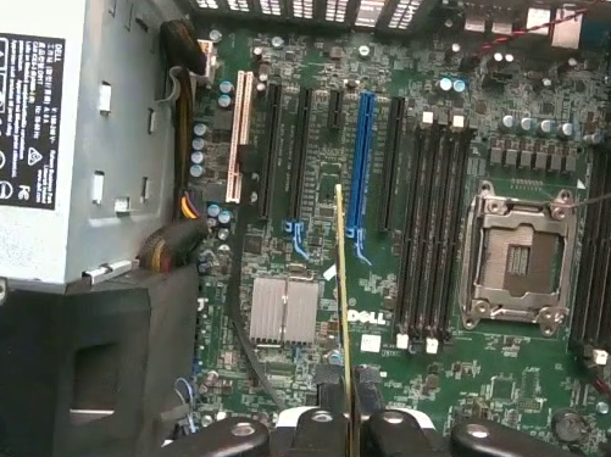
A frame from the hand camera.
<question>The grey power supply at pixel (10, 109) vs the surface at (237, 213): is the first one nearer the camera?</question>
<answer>yes</answer>
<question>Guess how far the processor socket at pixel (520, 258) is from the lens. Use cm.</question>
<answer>32.6 centimeters</answer>
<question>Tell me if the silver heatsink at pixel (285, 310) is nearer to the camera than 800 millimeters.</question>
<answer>yes</answer>
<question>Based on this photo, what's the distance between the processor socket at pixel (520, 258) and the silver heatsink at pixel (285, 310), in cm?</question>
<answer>16.4 centimeters</answer>
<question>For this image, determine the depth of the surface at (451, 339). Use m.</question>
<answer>0.321 meters</answer>
